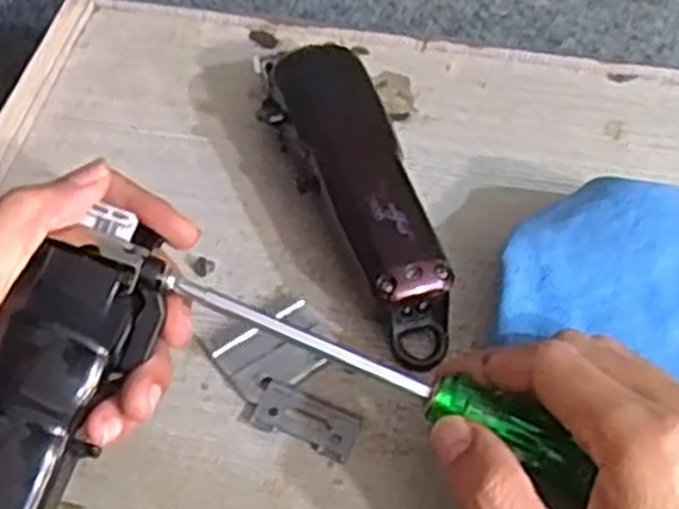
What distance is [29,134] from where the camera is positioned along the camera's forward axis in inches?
18.26

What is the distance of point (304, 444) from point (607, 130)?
23.1cm

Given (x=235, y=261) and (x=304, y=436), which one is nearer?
(x=304, y=436)

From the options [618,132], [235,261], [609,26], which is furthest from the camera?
[609,26]

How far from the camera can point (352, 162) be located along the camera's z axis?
405 mm

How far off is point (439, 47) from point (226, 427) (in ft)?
0.823

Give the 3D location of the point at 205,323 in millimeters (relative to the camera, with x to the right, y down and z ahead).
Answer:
(-56, 29, 398)

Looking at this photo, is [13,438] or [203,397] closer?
[13,438]

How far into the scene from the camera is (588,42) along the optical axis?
0.545 metres

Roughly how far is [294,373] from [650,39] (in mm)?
301

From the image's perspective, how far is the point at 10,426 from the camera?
322 millimetres

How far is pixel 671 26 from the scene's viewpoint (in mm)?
531

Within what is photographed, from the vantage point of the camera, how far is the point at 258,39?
51.7cm

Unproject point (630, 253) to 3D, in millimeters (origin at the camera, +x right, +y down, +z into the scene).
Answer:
(114, 0, 374)

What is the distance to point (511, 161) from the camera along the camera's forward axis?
1.526ft

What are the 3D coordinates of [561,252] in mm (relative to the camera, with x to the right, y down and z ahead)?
(89, -1, 382)

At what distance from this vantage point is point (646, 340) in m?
0.362

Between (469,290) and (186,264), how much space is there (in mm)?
125

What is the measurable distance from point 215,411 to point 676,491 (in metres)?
0.177

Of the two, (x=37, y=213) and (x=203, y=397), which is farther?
(x=203, y=397)

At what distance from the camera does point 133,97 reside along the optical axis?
0.487 metres

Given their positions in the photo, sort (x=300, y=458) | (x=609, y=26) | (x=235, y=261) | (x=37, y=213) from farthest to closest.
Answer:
(x=609, y=26), (x=235, y=261), (x=300, y=458), (x=37, y=213)

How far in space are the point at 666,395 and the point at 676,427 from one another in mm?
24
